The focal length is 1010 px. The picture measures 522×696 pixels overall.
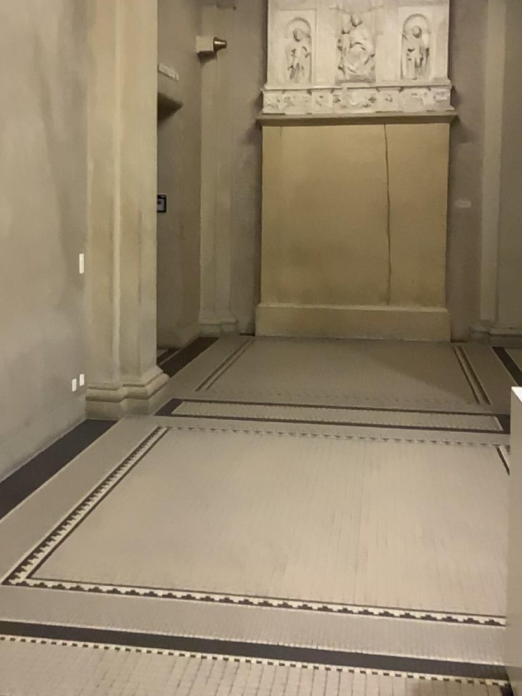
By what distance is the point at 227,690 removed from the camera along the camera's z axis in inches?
137

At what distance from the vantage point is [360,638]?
3.92 meters

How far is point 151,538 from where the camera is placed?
4894 millimetres

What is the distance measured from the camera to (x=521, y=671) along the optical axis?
367cm

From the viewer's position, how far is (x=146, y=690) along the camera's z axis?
3469 mm

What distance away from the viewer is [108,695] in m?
3.43
